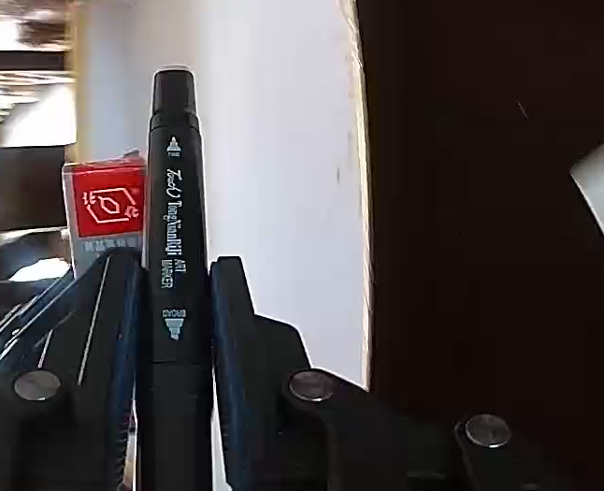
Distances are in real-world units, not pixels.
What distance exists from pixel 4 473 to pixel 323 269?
0.650ft

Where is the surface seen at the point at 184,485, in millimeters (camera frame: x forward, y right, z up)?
(92, -18, -42)

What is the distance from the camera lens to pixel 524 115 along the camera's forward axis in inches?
7.39

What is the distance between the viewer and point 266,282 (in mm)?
276

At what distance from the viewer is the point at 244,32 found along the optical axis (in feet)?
0.870

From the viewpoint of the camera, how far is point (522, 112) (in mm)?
188

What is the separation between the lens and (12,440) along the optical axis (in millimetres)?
67

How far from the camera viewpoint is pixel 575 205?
181 millimetres

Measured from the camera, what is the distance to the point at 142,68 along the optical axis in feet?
1.035

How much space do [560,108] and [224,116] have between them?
0.546 ft

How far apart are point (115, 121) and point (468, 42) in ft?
0.720

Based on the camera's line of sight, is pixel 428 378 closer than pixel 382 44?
No

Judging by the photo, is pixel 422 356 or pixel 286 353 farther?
pixel 422 356

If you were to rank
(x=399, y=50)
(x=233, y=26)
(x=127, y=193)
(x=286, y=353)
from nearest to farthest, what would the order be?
1. (x=286, y=353)
2. (x=127, y=193)
3. (x=399, y=50)
4. (x=233, y=26)

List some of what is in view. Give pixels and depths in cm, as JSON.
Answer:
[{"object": "grey box", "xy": [106, 206], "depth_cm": 14.6}, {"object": "tray", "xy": [274, 79], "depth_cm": 25.8}, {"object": "black marker", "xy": [173, 267], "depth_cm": 11.7}]

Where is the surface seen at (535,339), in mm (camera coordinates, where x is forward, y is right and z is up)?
(197, 86, -37)

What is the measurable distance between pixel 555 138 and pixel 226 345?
0.458 feet

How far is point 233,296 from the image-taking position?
0.109 meters
